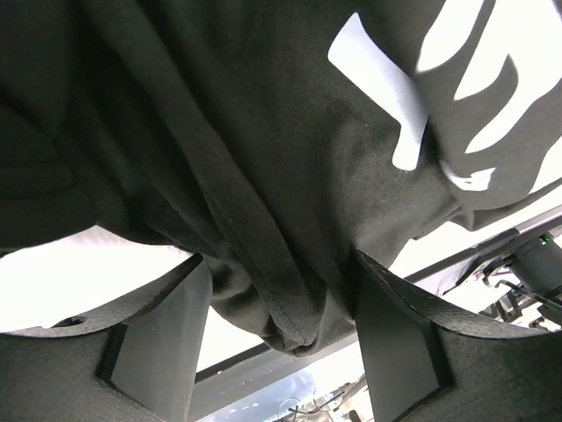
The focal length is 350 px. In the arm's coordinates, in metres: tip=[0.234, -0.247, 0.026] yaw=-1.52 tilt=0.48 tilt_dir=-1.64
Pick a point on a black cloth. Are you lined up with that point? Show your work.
Black cloth: at (194, 125)
Spot straight below the gripper: (273, 260)
Error right in the picture: about -0.016 m
Error up in the picture: about 0.066 m
Picture right, in the arm's axes = (cos(yaw), sin(yaw)) = (cos(-1.52), sin(-1.52)) = (0.051, -0.999)
Picture up, in the arm's axes = (-sin(yaw), cos(yaw)) = (0.999, 0.051)
Move = error right * picture right + error up * picture up = -0.016 * (0.051, -0.999) + 0.066 * (0.999, 0.051) = (0.065, 0.019) m
Goal = tip + move = (0.234, -0.247) + (0.065, 0.019) = (0.299, -0.228) m
Distance to move = sqrt(0.065^2 + 0.019^2) = 0.068 m
Lined up (within 0.02 m)? 0.068 >= 0.02, so no
